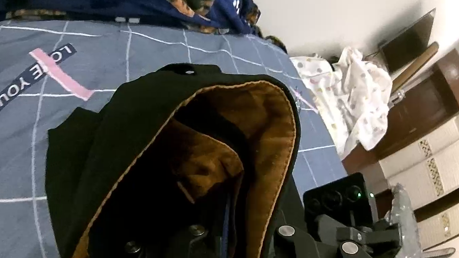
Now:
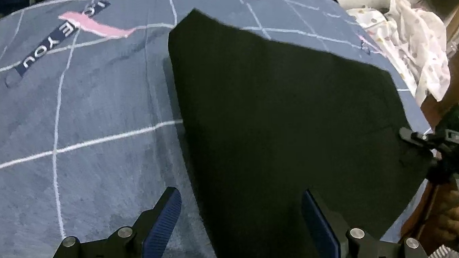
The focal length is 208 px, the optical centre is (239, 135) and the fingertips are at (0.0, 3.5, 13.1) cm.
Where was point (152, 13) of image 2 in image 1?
[109, 71]
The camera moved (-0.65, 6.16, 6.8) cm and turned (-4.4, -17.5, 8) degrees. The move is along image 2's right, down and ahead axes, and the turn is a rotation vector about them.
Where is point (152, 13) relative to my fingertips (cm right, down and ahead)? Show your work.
Same point in image 1: (109, 71)
Lens distortion: too large to triangulate
Estimated depth ≈ 20.7 cm
Right of the camera ≈ -10.6 cm
Down from the camera ≈ -14.9 cm
Offset = (right, down, depth) − fingertips = (-10.6, -14.9, 20.7) − (0.0, 3.5, 13.1) = (-10.6, -18.4, 7.6) cm
Is that point where the fingertips would close? no
